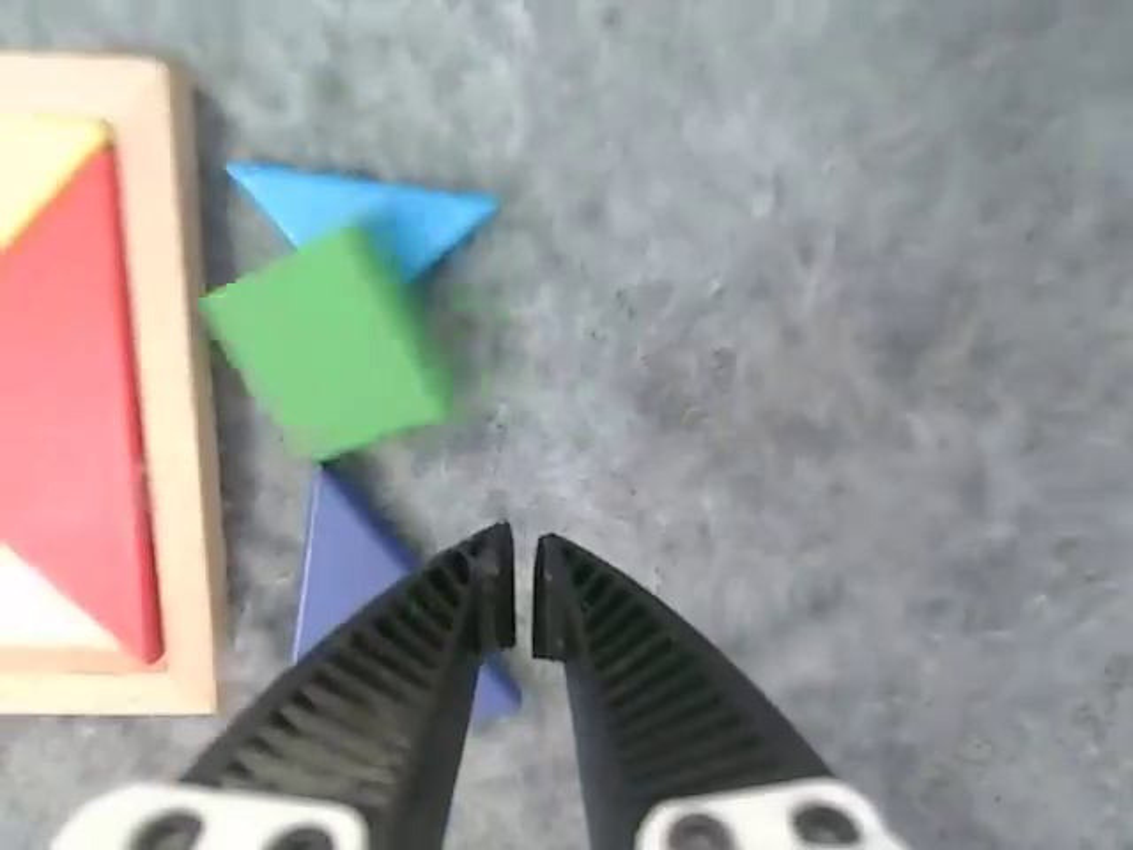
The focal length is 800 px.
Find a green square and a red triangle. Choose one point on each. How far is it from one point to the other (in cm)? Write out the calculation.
Green square: at (321, 332), depth ≈ 13.3 cm
Red triangle: at (73, 477), depth ≈ 14.4 cm
Offset across the image ≈ 5.3 cm
Depth offset = 14.4 - 13.3 = 1.1 cm
Distance = √(offset across the image² + depth offset²) = √(5.3² + 1.1²) = 5.4 cm
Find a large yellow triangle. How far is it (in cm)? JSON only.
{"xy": [45, 149], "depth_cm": 13.2}
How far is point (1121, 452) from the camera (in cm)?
16.2
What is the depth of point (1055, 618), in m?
0.171
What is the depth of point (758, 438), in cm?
16.0
